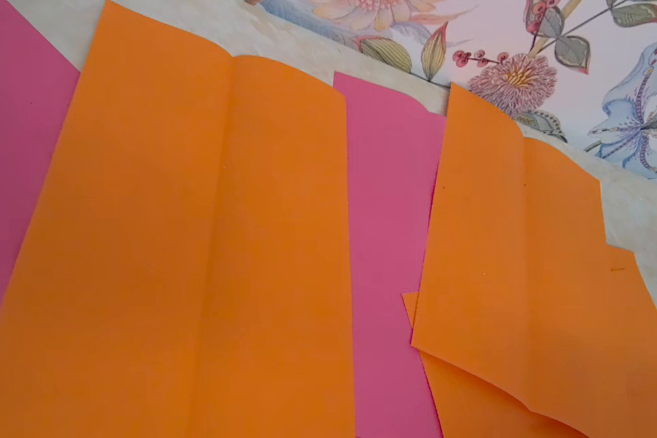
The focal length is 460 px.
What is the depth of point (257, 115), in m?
0.363
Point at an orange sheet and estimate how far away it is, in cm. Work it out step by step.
Pixel: (168, 355)
Opposite edges: (29, 228), (351, 337)
Size in the image = sqrt((351 - 29)^2 + (337 - 228)^2) = 340 px
Physical size: about 20.8 cm
Distance = focal length * physical size / size in the image = 460 * 20.8 / 340 = 28.1 cm
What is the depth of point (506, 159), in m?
0.472
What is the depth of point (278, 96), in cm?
37.7
